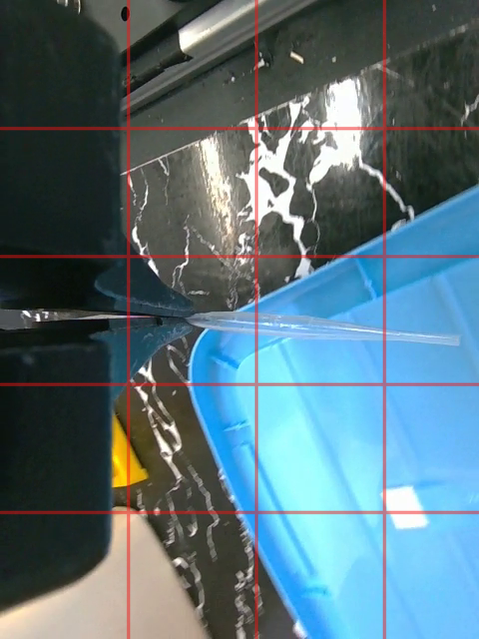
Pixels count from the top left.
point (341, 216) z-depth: 18 cm
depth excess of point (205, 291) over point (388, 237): 8 cm
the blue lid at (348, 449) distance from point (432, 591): 8 cm
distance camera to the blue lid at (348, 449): 20 cm
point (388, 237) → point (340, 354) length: 6 cm
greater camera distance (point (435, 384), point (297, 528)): Point (297, 528)
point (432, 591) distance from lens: 19 cm
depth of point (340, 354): 19 cm
